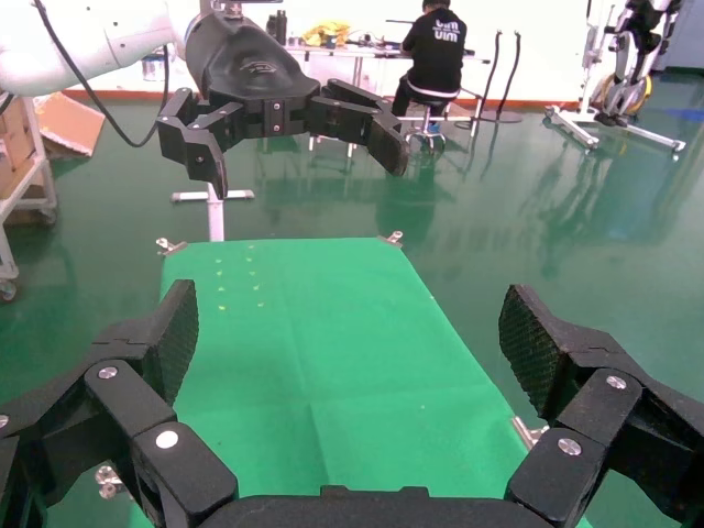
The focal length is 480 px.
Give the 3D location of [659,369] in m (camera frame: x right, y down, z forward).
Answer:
(1.163, 0.399, 1.877)

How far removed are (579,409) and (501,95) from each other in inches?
200.24

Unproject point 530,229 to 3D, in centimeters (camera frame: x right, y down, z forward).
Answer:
(99.8, -19.4, 275.9)

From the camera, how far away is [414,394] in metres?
0.80

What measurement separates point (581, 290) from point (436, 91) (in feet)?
5.99

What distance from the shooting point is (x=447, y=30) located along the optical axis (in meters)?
3.19

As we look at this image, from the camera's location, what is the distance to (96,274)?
1942 millimetres

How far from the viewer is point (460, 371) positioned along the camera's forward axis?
850 millimetres

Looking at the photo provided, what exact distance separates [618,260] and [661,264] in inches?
8.12

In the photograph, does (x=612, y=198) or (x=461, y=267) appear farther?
(x=612, y=198)

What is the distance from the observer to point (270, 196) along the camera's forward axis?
2.94m

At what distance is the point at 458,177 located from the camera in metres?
3.33

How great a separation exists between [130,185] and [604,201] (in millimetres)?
2915

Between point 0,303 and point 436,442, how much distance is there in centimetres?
177.9

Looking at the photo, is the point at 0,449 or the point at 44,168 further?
the point at 44,168

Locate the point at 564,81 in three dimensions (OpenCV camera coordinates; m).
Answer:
(2.055, -1.767, 4.783)

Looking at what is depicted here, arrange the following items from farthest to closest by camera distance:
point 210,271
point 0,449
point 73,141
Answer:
point 73,141 → point 210,271 → point 0,449

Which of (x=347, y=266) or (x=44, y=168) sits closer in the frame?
(x=347, y=266)

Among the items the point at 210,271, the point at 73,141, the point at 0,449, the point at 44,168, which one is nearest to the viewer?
the point at 0,449

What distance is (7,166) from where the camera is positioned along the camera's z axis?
5.649 feet

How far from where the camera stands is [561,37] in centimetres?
456.3

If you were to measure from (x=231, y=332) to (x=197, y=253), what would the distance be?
321 mm

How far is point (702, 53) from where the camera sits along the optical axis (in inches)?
214.86
